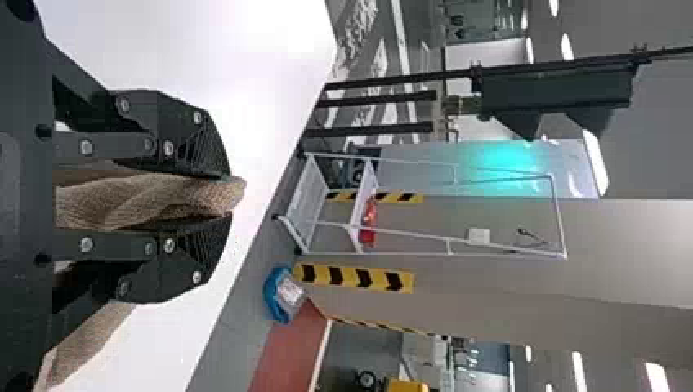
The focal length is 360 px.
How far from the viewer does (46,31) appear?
11.63 inches

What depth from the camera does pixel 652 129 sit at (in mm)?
3366

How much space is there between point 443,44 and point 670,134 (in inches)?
359.44

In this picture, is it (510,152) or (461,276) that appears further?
(510,152)

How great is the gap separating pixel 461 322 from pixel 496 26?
10838 mm

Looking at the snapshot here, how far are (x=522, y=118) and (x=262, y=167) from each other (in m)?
1.831

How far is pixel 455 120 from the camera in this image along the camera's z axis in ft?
32.773

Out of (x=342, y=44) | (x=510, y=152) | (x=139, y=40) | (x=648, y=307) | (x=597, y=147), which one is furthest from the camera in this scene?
(x=597, y=147)

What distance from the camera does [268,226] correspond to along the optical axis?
2.095 metres

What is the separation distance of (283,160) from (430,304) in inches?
71.75

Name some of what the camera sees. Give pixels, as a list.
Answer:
- towel [134, 201]

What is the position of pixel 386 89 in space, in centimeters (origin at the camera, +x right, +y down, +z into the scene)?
(45.9, -139.6, 468.9)

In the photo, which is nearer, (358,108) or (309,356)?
(309,356)

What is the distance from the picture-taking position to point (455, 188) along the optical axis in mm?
2453

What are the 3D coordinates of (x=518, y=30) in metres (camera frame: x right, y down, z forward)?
(5.029, -4.952, 10.598)

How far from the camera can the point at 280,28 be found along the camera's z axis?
63.6 cm

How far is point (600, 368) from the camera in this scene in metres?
4.462

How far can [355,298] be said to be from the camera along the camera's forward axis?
2.386 m
